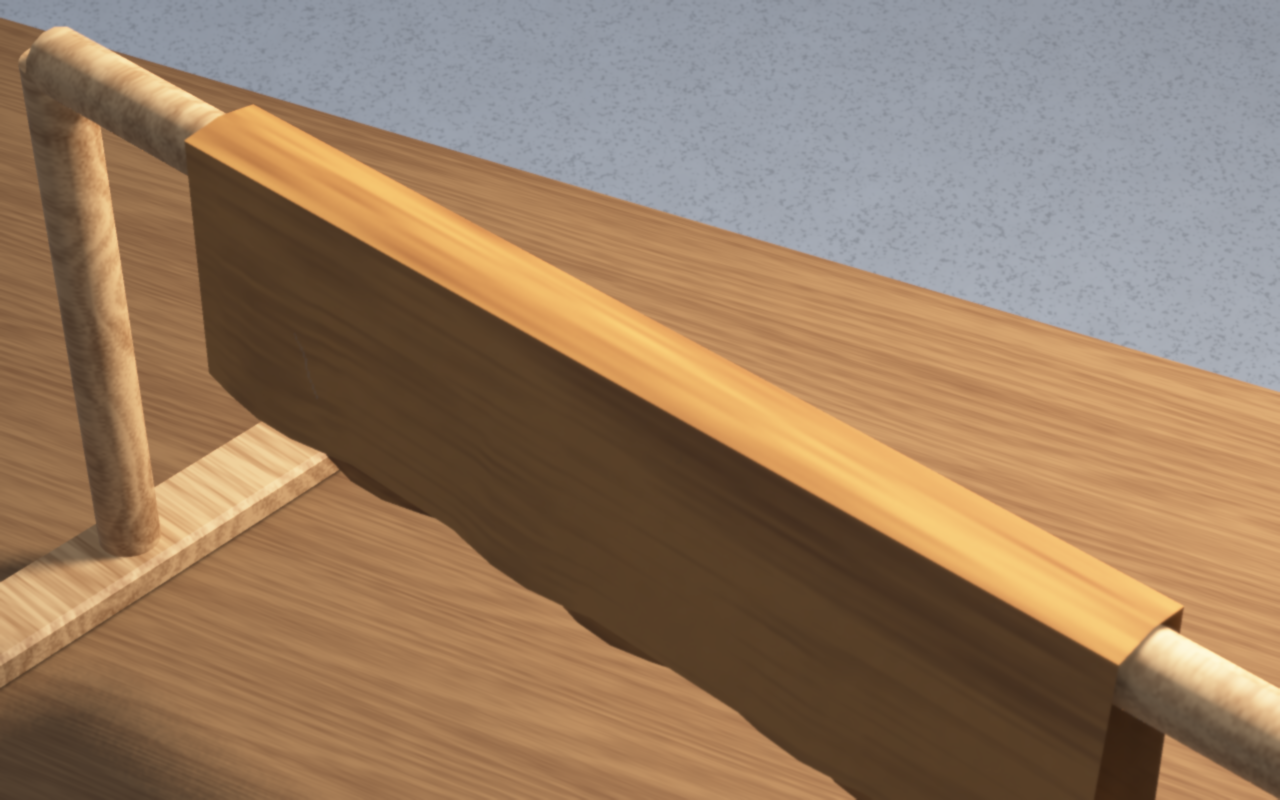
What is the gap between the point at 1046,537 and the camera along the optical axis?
57.4 cm

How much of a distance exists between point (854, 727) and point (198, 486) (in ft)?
1.08

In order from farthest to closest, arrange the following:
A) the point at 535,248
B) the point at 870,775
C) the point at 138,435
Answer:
the point at 535,248, the point at 138,435, the point at 870,775

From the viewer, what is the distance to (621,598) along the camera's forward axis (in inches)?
25.65

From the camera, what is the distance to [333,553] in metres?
0.87

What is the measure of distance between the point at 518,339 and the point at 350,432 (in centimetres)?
8.6

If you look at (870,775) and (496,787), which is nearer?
(870,775)

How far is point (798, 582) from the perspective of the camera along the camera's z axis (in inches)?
23.69

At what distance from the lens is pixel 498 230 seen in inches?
39.67

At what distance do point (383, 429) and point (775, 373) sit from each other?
271 mm

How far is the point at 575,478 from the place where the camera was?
2.108 feet

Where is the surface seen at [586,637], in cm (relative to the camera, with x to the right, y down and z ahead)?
(-1.6, 7.3, 83.5)

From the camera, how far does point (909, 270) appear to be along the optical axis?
2.35 m

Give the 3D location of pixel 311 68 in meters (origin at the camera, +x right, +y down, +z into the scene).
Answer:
(-0.317, -0.319, 2.620)

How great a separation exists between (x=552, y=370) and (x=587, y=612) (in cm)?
6.8

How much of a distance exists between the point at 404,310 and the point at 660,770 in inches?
7.63

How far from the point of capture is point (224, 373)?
0.73 meters

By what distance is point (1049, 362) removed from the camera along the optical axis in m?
0.94

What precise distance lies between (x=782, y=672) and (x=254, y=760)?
233 mm

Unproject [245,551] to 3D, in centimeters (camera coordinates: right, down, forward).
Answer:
(-12.6, 4.8, 86.7)

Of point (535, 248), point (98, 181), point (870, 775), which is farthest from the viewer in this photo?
point (535, 248)

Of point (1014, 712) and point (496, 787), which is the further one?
point (496, 787)

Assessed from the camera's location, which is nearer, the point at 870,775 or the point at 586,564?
the point at 870,775
